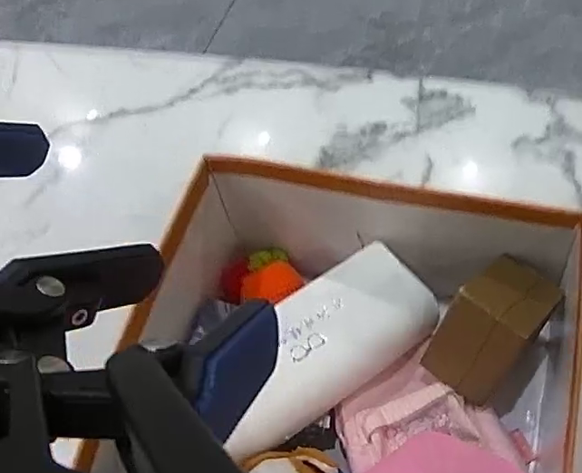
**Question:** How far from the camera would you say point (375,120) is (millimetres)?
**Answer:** It's 524 millimetres away.

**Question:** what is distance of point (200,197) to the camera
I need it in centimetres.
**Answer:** Roughly 38.1 centimetres from the viewpoint.

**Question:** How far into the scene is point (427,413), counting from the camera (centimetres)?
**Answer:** 35.6 centimetres from the camera.

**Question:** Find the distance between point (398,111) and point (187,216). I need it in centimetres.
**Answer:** It's about 22.8 centimetres.

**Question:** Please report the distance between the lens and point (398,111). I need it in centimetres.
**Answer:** 52.6 centimetres.

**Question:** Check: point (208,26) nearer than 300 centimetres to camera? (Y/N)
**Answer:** Y

